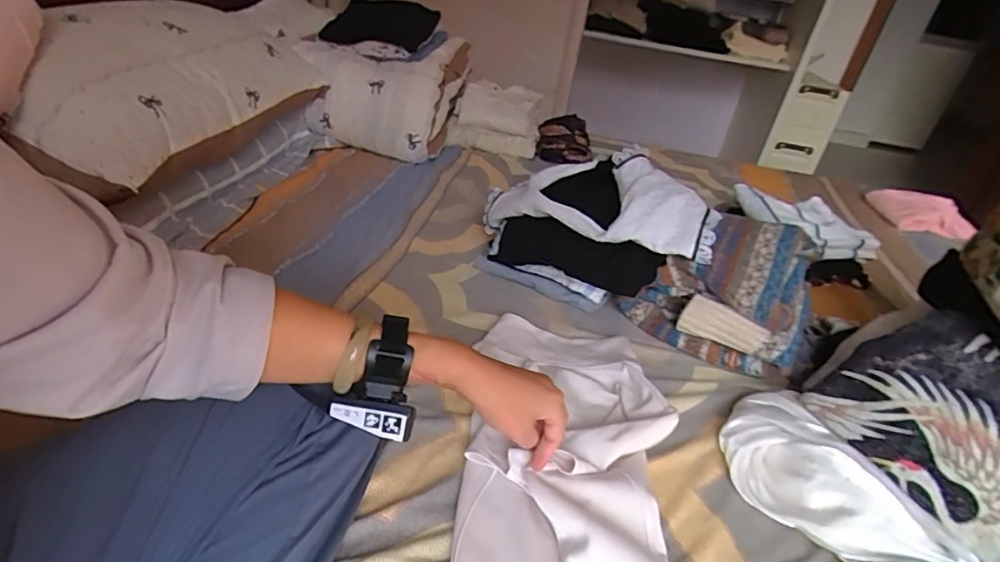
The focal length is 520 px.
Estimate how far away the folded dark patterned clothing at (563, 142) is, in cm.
147.6
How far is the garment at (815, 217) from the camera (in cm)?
109.0
